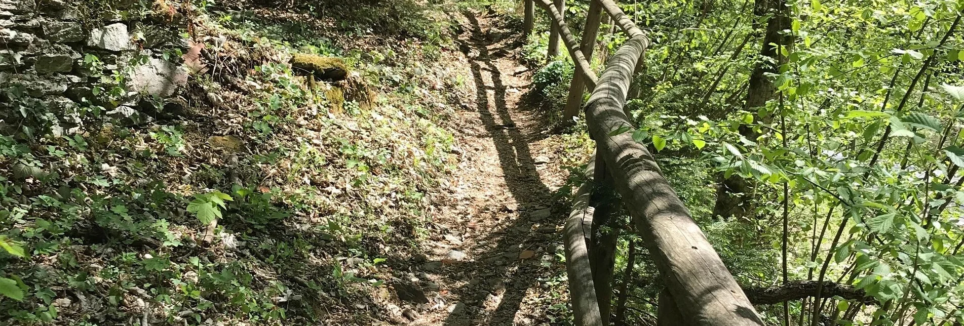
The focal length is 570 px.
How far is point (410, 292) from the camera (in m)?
5.652
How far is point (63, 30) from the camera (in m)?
5.094
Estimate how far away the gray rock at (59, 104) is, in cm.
495.3
